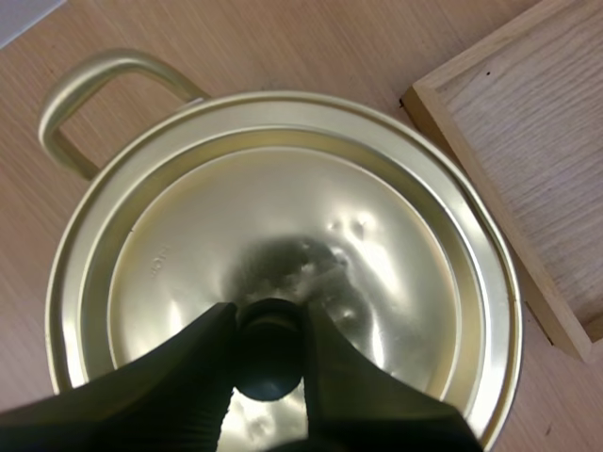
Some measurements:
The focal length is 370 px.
- How far does the camera sit from the spot at (184, 118)?
(1) 13 cm (2) 7 cm
- 1
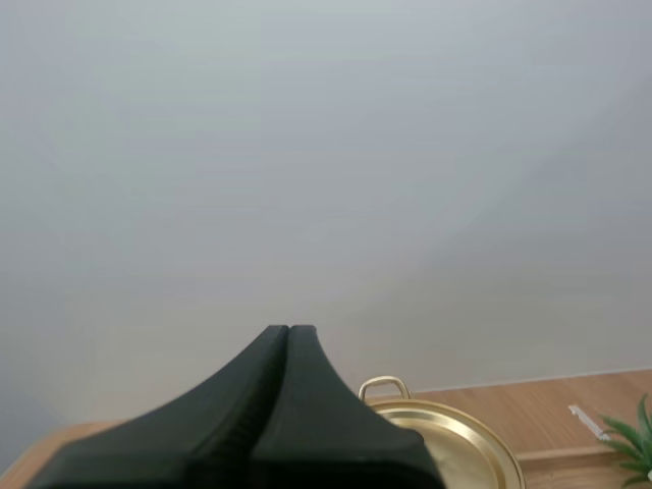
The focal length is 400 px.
- How far does the camera sit from the spot at (475, 458)?
(1) 32 cm (2) 48 cm
- 1
